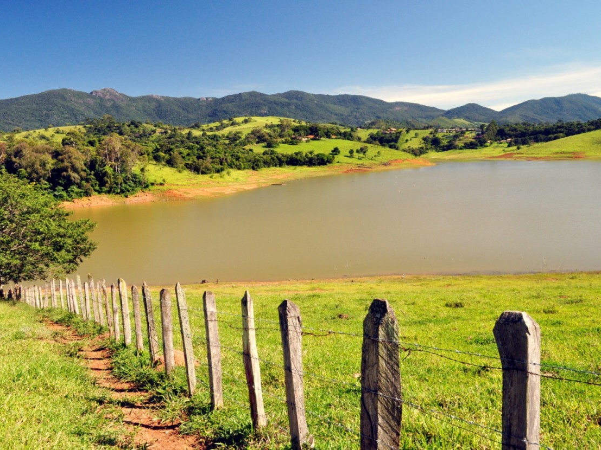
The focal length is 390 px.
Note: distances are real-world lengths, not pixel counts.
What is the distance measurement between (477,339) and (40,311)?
14.6 meters

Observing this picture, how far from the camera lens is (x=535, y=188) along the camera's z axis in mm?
64018

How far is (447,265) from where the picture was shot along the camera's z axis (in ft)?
95.5

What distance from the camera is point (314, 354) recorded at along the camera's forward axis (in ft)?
26.8

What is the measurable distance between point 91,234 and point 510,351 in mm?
53065

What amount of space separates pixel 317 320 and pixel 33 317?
29.3ft

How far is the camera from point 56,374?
579cm

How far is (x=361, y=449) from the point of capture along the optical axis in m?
3.10

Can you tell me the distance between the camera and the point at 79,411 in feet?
15.8

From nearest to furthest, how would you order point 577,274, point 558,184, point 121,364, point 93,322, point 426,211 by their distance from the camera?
point 121,364, point 93,322, point 577,274, point 426,211, point 558,184

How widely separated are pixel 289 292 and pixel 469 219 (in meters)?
28.7

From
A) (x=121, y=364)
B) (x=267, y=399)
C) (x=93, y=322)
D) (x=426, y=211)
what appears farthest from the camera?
(x=426, y=211)

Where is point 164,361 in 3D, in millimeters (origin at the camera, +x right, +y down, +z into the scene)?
(-2277, 2295, 6619)

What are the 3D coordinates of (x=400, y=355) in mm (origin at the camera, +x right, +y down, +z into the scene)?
(2045, 2670, 8015)

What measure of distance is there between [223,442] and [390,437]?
7.22 ft

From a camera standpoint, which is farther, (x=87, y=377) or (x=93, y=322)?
(x=93, y=322)

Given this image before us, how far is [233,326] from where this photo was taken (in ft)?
39.5

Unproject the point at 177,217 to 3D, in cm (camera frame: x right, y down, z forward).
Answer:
(-1767, -104, 5701)

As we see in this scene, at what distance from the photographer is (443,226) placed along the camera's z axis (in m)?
40.4

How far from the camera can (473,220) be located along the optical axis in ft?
139

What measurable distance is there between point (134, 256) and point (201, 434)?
35.6 metres

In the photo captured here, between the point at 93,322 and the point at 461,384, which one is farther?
the point at 93,322

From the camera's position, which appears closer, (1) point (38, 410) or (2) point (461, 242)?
(1) point (38, 410)
